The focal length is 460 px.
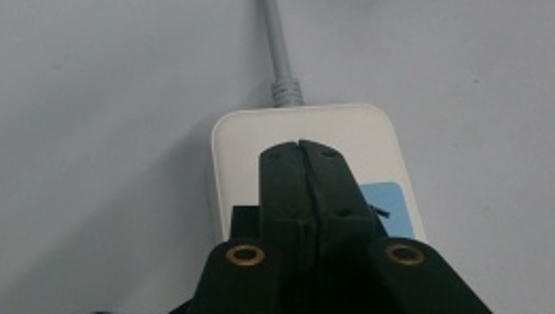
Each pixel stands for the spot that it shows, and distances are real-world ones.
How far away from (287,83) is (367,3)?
8.0 centimetres

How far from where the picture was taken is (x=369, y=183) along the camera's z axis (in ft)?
0.54

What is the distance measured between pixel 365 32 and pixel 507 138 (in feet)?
0.28

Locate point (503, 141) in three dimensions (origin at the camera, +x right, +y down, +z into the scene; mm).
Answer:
(105, -8, 220)

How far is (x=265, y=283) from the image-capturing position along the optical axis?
2.62 inches

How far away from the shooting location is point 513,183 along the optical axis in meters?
0.21

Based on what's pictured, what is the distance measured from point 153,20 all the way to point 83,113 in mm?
55

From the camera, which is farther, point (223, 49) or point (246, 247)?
point (223, 49)

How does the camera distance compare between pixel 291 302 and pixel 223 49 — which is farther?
pixel 223 49

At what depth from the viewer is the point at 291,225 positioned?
0.08 metres

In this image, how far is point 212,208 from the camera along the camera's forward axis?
6.32 inches

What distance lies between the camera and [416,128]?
21.3cm

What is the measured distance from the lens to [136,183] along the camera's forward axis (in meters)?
0.18

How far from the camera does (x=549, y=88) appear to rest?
23.8 centimetres

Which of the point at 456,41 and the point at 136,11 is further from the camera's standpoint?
the point at 456,41

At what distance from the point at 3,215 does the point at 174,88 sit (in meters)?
0.08

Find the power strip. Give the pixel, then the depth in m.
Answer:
(238, 145), 0.161 m

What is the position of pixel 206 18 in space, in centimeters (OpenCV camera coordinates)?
(-3.3, -6.5, 21.2)
